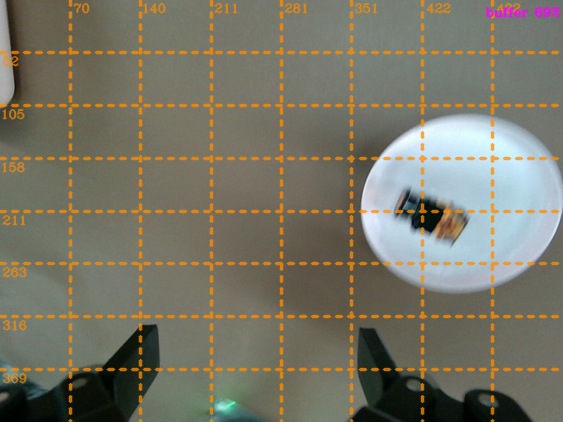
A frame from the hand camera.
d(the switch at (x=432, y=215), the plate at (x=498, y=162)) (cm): 8
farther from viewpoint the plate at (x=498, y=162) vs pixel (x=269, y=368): pixel (x=269, y=368)
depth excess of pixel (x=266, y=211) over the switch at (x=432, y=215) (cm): 9
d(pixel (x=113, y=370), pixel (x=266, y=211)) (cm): 33
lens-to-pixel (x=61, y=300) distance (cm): 63
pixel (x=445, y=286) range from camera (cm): 37
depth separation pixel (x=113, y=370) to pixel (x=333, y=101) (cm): 25
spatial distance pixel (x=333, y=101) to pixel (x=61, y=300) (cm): 61
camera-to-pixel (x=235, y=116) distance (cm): 41
